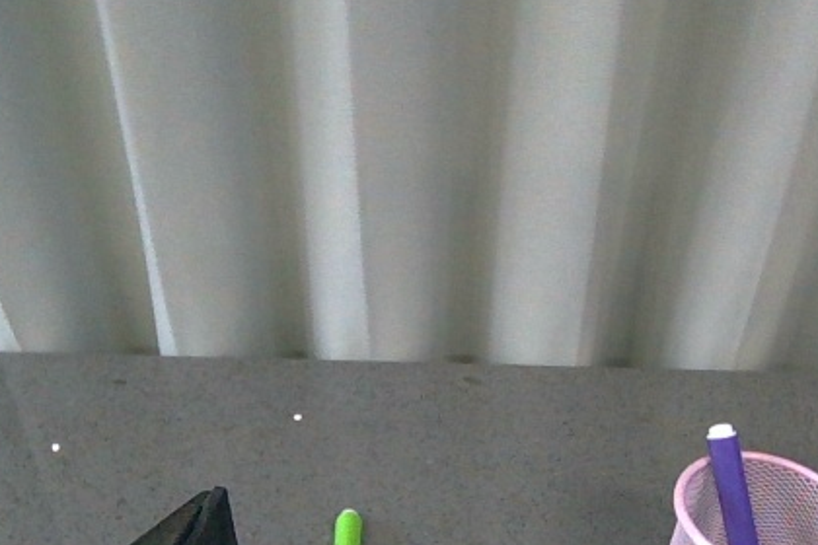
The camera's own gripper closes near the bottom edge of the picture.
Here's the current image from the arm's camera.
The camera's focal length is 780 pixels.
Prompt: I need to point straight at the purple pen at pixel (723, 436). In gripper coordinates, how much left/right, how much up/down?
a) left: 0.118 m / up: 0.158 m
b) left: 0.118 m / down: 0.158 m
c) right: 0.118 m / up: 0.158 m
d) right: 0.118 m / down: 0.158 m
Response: d

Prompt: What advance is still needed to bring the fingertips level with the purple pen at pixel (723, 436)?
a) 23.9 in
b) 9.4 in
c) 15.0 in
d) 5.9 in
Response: b

